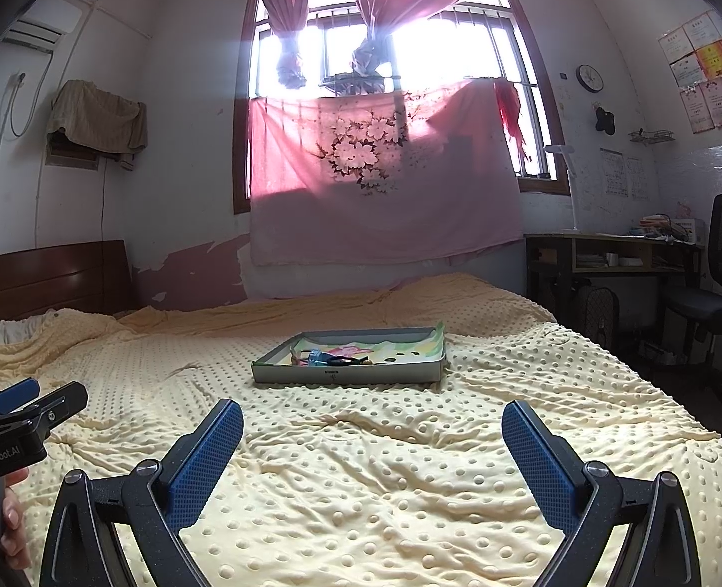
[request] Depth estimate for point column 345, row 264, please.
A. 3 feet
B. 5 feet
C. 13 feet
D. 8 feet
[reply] B
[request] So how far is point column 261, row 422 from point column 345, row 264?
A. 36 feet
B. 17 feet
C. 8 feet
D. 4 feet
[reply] D
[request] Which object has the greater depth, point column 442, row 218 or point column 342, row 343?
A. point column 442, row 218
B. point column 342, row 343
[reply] A
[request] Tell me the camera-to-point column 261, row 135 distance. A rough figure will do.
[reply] 5 feet
